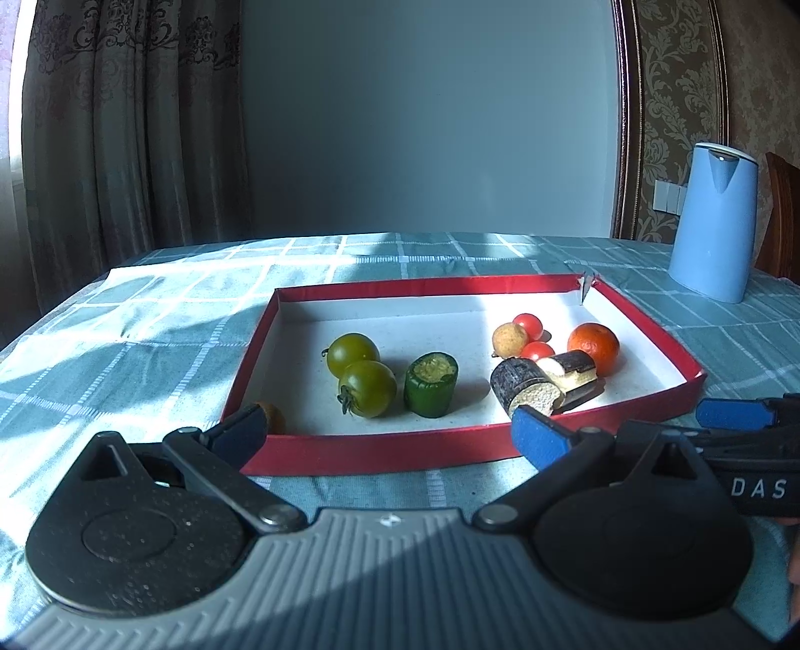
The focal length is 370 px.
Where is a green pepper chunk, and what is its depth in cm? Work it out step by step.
Location: (431, 375)
Endpoints: (421, 415), (437, 352)
Size in pixels = sqrt((437 - 421)**2 + (415 - 352)**2) = 65 px
Real size ~ 4.0 cm
Depth = focal length * real size / size in pixels = 370 * 4.0 / 65 = 22.8 cm
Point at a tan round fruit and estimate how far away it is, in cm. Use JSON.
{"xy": [509, 337], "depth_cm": 26.9}
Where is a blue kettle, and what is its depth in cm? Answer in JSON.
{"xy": [704, 267], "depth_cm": 40.5}
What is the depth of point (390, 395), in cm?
22.1
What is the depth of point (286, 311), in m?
0.329
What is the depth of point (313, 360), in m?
0.280
